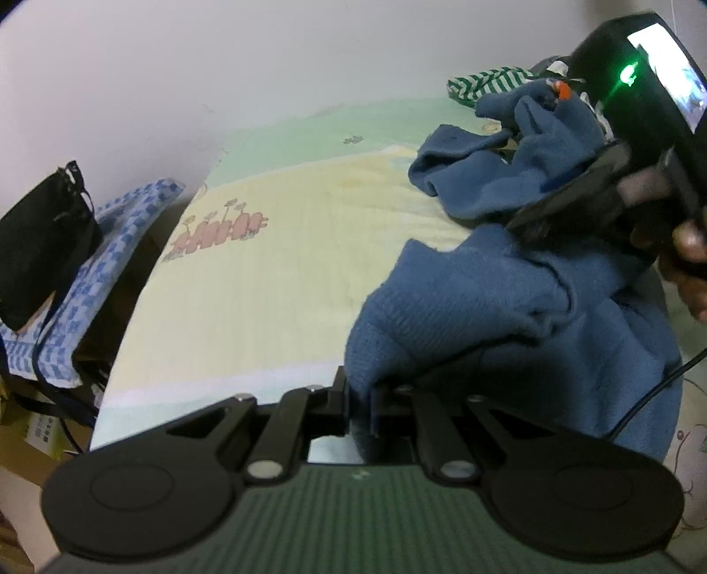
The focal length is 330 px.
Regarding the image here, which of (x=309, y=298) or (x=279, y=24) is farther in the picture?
(x=279, y=24)

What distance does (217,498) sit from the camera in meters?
0.049

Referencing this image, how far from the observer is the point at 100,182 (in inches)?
22.89

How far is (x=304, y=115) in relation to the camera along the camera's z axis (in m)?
0.582

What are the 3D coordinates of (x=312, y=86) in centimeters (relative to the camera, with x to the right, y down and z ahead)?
(-10.1, -39.8, 54.0)

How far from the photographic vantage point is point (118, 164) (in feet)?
1.853

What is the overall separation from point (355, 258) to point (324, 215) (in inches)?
3.12

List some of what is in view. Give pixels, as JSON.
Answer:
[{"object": "blue sweater", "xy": [508, 317]}]

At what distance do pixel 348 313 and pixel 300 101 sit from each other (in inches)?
20.35

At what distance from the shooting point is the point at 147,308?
0.278 metres

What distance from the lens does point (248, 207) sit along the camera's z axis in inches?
14.61

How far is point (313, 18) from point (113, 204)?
21.24 inches

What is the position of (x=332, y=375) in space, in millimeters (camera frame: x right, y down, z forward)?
(-21, 53, 207)

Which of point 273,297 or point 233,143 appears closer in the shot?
point 273,297

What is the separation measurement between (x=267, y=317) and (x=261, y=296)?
25 millimetres

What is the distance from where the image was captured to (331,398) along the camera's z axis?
10.7 centimetres

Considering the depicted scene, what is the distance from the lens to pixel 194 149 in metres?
0.592
